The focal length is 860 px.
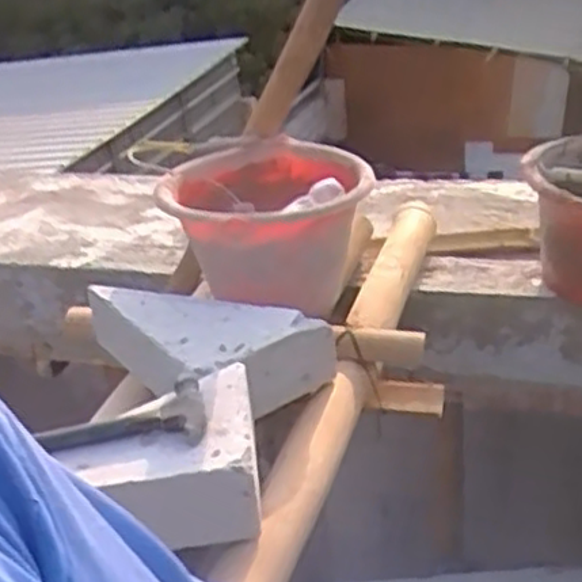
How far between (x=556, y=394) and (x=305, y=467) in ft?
2.111

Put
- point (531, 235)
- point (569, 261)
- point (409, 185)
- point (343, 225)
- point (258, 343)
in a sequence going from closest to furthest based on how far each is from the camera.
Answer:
point (258, 343) < point (343, 225) < point (569, 261) < point (531, 235) < point (409, 185)

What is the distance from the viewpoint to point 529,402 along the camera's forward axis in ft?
4.739

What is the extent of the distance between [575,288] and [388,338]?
1.181ft

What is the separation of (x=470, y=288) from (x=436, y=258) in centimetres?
10.6

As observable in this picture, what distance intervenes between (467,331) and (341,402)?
409 mm

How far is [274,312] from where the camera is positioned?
3.484 feet

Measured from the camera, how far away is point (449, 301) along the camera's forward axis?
1424mm

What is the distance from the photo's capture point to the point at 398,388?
1.184 m

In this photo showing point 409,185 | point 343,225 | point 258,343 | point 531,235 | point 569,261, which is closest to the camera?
point 258,343

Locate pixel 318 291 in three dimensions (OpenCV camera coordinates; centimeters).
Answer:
(3.7, 0.0, 117.1)

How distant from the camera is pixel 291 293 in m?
1.184

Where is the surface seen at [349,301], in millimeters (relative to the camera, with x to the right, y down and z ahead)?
(96, 18, 1420)

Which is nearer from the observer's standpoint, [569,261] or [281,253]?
[281,253]

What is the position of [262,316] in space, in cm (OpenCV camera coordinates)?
(-3.4, 3.2, 105.1)

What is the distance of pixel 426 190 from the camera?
1893 millimetres

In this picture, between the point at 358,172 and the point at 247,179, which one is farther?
the point at 247,179

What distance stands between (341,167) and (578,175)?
33.6cm

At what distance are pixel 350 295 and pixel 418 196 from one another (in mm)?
531

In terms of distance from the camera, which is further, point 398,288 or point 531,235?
point 531,235

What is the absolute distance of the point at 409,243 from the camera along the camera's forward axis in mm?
1422

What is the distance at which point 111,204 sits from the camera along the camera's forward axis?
2156 millimetres

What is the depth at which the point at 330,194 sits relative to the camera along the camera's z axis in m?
1.153
